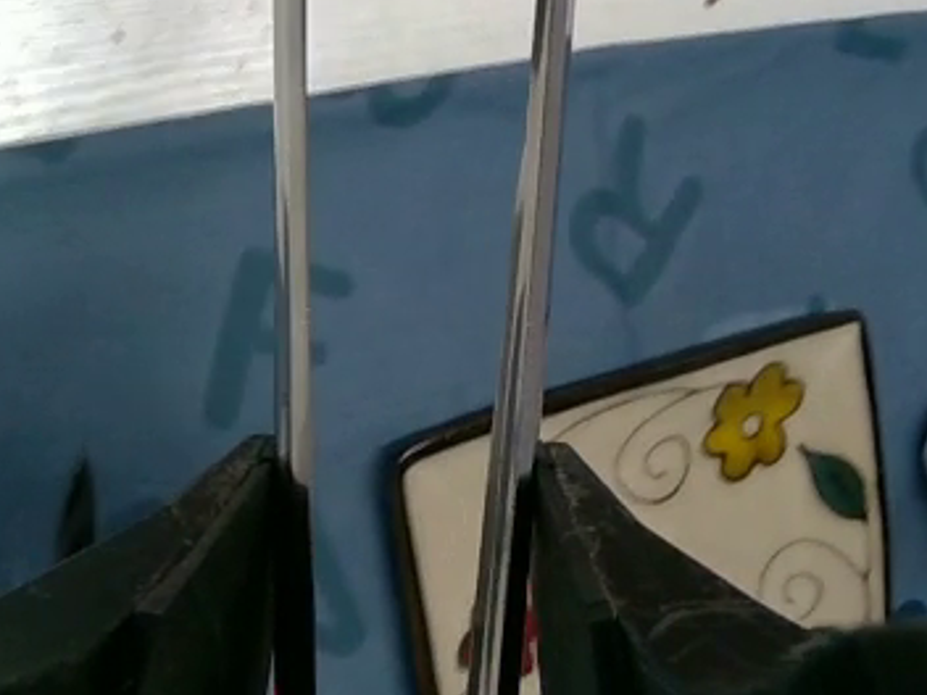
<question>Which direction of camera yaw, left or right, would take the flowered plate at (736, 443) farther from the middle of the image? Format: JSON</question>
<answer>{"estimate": "left"}</answer>
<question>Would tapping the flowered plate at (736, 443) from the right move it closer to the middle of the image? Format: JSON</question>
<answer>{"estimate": "yes"}</answer>
